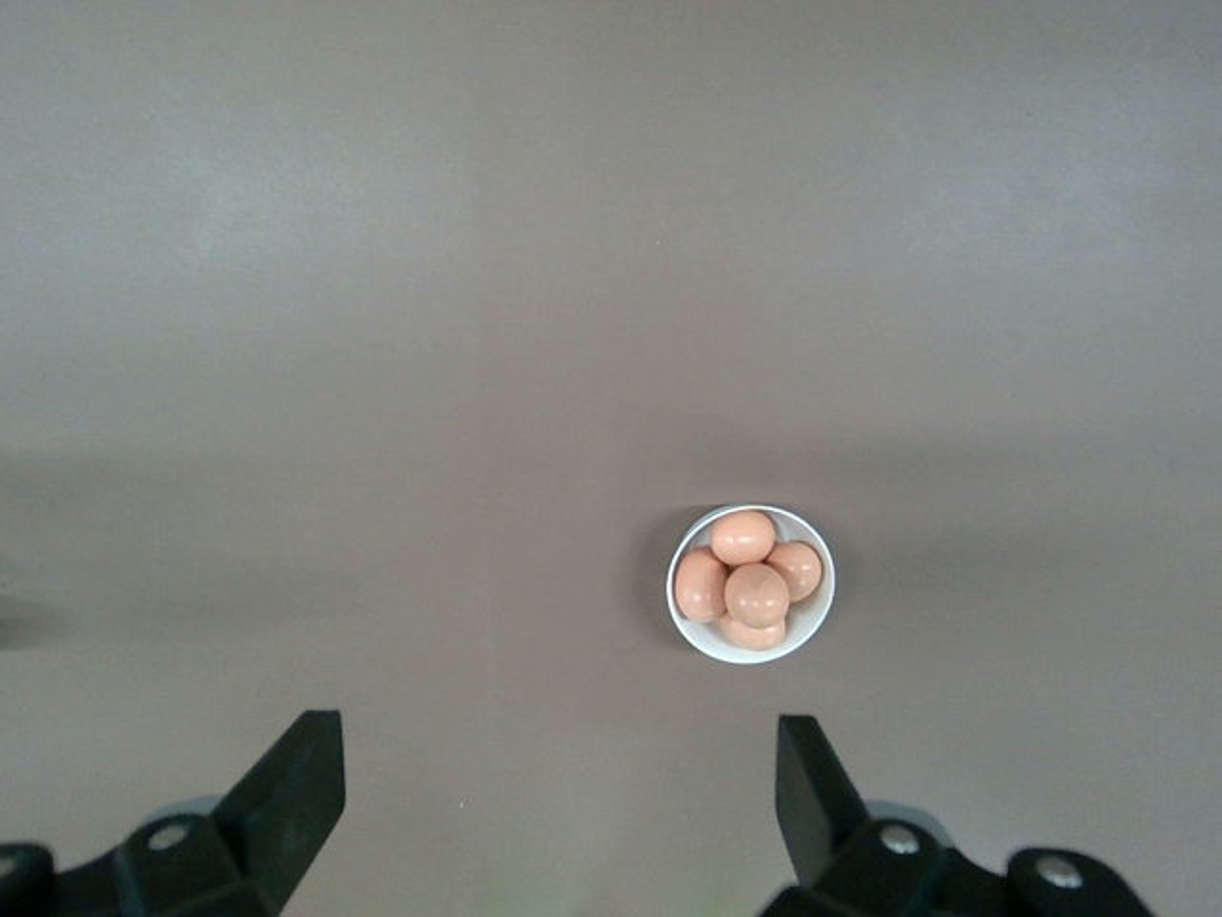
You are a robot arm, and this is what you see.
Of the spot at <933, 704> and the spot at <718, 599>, the spot at <718, 599> is higher.
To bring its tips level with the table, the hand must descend 37.9 cm.
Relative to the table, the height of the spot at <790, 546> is 2.8 cm.
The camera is 52.7 cm above the table.
